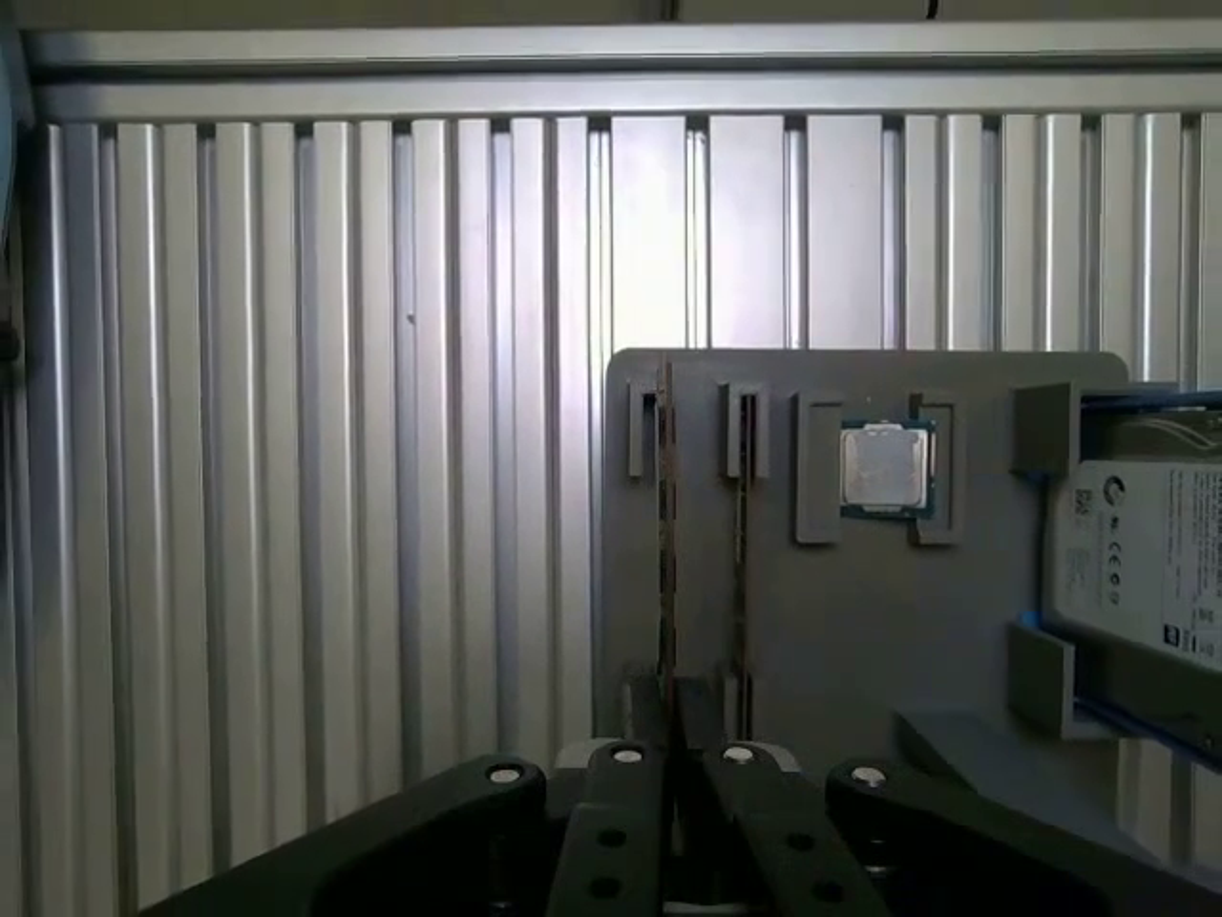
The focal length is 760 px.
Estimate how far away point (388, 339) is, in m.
0.301
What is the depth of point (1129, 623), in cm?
24.3
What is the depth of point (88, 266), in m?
0.301
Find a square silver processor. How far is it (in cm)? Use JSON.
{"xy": [884, 457], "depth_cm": 28.6}
